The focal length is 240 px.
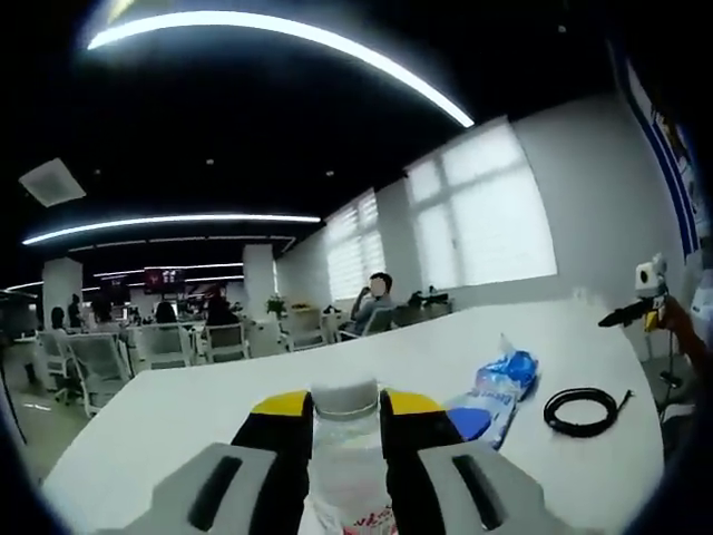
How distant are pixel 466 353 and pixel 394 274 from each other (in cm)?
288.5

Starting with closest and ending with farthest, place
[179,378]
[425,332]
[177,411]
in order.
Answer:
1. [177,411]
2. [179,378]
3. [425,332]

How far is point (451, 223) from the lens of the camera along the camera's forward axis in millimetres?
2612

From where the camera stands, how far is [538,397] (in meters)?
0.278

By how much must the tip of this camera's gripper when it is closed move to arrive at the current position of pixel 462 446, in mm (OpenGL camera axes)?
(37, 0, 71)

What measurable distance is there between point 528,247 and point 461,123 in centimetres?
143.7

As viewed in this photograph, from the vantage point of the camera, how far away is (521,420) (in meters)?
0.237

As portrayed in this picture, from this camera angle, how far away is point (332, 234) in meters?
4.925

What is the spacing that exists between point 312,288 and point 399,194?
117.75 inches

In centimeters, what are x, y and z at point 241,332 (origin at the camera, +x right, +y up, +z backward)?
(-135.2, -61.4, -262.5)

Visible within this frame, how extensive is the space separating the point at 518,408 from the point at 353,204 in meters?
4.313

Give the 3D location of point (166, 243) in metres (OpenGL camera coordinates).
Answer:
(-4.219, 0.887, -4.110)

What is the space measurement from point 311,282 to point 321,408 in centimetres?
539.8

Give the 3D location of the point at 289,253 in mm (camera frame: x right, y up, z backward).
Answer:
(-1544, 711, -5665)

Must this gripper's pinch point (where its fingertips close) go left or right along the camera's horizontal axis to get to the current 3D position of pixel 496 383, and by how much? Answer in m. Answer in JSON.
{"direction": "right", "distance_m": 0.260}

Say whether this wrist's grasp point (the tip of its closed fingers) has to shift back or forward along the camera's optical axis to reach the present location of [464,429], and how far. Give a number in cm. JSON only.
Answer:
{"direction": "forward", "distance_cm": 12.7}

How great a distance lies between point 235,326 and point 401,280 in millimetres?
2339

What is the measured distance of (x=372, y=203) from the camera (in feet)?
12.561

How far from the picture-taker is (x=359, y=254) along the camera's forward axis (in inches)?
165.32

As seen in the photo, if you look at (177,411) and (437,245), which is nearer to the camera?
(177,411)

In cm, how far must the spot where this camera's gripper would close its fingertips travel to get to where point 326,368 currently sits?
62.9

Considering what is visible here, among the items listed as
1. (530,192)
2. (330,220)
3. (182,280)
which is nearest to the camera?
(530,192)

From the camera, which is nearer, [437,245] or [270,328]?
[437,245]

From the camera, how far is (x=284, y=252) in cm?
561.9

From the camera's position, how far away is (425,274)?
301.2 centimetres

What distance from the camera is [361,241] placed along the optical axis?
4.151m

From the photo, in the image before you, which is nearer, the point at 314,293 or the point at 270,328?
the point at 270,328
